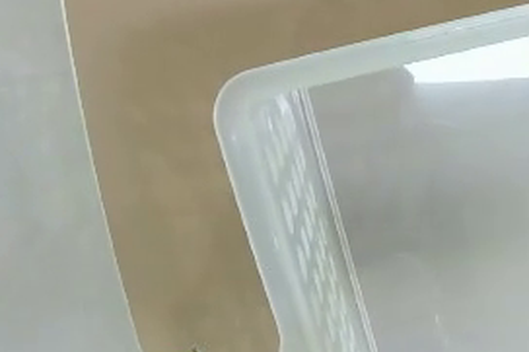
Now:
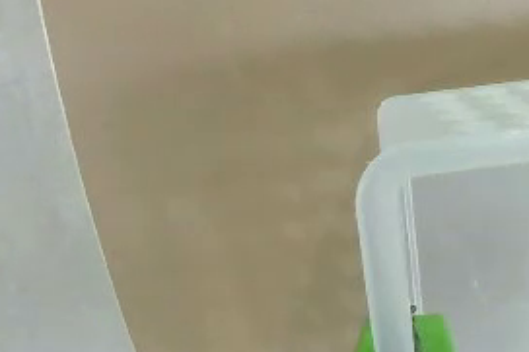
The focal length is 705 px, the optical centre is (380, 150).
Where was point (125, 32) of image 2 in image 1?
[132, 6]
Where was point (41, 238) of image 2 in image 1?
[24, 237]
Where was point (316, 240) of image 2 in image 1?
hidden
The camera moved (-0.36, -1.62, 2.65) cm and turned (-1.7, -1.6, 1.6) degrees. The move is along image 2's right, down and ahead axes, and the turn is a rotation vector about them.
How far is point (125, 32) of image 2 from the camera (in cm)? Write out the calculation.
Match in image 1: (132, 6)
Lens distortion: too large to triangulate
Depth by eye ≈ 17.0 cm
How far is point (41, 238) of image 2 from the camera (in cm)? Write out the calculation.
Match in image 1: (24, 237)
Lens distortion: too large to triangulate
Depth by eye ≈ 105.4 cm
